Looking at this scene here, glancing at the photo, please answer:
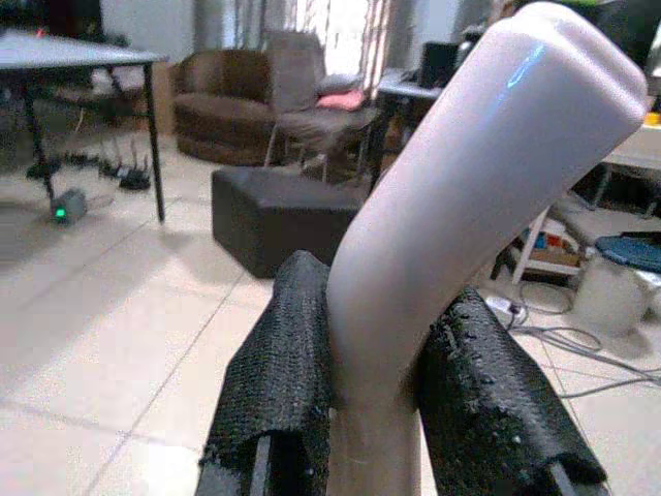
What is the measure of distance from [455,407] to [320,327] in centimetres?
2.4

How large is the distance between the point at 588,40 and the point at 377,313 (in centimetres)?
5.2

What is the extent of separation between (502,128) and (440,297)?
0.090 ft

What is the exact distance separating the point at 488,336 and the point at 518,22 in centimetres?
4.8

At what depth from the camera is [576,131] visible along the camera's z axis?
61mm

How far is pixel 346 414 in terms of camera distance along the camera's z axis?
8.0 centimetres

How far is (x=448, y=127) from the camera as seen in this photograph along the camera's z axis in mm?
64

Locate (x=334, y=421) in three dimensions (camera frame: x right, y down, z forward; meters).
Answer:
(0.000, 0.035, 0.083)

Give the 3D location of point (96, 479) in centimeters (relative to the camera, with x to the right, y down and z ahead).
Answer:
(-45.3, 44.8, 80.2)

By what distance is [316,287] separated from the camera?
0.079m

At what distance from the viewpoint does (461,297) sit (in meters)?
0.076

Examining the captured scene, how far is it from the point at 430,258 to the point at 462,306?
0.045ft

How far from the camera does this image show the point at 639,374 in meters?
1.191

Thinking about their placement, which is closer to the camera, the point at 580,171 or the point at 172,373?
the point at 580,171

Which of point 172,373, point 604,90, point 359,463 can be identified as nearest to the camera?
point 604,90

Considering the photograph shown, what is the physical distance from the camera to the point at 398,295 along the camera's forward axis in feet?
0.220

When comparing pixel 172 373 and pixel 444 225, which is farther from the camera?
pixel 172 373

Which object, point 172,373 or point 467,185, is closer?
point 467,185

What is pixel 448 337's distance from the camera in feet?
0.222

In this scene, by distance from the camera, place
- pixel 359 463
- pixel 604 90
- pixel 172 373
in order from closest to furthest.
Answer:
pixel 604 90 < pixel 359 463 < pixel 172 373

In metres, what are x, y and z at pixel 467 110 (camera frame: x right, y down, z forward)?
(0.020, -0.020, 0.063)

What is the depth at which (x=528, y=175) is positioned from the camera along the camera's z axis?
0.202ft

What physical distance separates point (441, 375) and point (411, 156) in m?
0.035
